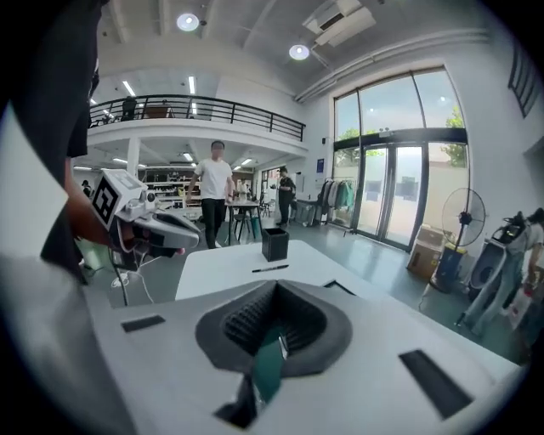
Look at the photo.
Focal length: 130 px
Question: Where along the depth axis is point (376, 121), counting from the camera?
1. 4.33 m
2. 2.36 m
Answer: 2

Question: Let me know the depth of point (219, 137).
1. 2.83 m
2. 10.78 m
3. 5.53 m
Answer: 1

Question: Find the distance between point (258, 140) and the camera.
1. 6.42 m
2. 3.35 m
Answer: 2

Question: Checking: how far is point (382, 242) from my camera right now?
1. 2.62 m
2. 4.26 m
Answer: 1

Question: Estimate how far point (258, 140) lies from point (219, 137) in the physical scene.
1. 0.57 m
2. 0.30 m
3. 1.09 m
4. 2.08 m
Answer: 3

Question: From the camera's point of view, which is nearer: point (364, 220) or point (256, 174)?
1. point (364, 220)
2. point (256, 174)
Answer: 1

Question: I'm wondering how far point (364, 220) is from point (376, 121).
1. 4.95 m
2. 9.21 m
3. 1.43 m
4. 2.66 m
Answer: 4

